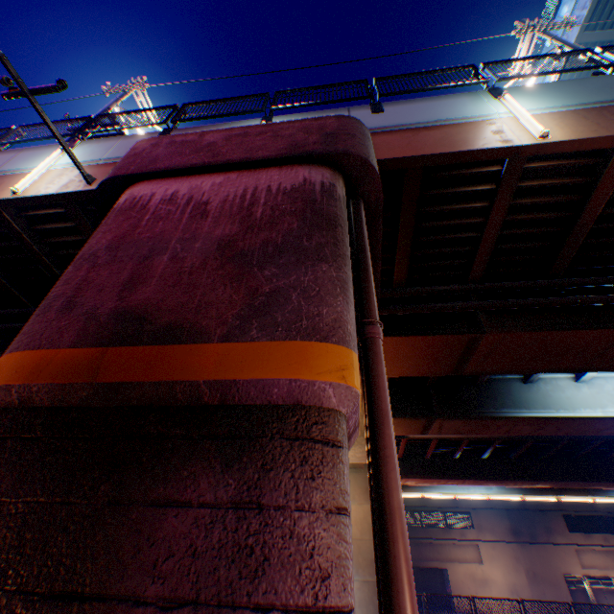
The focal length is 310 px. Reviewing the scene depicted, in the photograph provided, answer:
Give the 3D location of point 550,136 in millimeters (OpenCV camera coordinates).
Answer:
(4156, -2910, 5246)

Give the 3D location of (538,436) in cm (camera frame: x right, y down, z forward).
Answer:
(1296, 722, 1717)

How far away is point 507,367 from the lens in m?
8.11

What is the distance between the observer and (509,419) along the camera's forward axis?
11.0 metres

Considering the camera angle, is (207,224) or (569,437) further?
(569,437)

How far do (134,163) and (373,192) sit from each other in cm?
361

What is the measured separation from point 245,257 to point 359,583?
57.9 feet

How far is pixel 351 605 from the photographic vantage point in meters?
1.61

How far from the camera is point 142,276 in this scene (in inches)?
122

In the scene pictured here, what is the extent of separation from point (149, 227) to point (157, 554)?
3.20 m

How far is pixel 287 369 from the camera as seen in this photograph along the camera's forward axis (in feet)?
7.35

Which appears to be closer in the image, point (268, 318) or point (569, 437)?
point (268, 318)

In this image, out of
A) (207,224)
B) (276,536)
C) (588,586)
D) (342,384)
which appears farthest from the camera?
(588,586)

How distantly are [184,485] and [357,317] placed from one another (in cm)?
197

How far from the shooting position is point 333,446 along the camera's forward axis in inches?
79.2

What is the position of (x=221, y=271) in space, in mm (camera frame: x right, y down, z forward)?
(-837, -342, 2994)

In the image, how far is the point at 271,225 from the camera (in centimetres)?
337

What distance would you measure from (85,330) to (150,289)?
64 cm

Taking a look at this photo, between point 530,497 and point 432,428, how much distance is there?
63.3ft

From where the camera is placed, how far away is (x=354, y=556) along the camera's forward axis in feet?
48.7

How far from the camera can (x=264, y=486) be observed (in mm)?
1833

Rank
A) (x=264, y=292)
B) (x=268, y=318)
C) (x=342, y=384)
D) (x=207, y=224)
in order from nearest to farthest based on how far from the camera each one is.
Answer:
(x=342, y=384), (x=268, y=318), (x=264, y=292), (x=207, y=224)

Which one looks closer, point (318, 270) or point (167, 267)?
point (318, 270)
